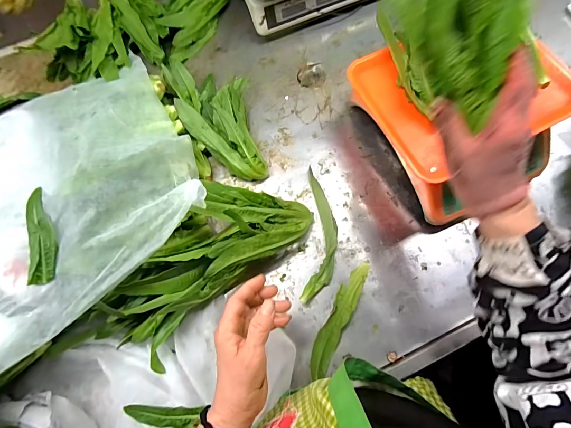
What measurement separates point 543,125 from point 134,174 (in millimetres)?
621

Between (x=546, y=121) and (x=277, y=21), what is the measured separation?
505mm

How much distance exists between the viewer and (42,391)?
0.478 meters

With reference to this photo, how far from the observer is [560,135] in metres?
0.555

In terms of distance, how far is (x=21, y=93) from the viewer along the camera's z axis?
0.650 m

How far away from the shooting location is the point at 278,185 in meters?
0.567

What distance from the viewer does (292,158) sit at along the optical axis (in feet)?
1.897

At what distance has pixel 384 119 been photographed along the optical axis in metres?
0.461

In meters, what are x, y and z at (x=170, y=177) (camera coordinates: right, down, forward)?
(-0.174, -0.057, 0.480)

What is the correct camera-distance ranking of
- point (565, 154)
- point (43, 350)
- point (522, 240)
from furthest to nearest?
point (565, 154) > point (43, 350) > point (522, 240)

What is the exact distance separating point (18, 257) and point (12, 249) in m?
0.014

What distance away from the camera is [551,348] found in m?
0.285

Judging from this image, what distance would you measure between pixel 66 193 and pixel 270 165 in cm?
31.2

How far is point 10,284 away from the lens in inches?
16.18

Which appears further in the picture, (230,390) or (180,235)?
(180,235)

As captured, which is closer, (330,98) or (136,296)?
(136,296)

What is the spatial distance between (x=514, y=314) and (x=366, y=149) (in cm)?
35.6

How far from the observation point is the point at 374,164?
0.568 metres

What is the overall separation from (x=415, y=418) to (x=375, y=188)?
1.151 feet

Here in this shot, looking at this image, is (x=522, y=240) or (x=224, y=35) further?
(x=224, y=35)

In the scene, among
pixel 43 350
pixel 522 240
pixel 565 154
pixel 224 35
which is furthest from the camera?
pixel 224 35

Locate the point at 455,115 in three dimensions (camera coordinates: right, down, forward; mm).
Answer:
(161, -94, 291)

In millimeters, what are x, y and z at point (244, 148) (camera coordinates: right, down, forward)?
(-69, -112, 533)
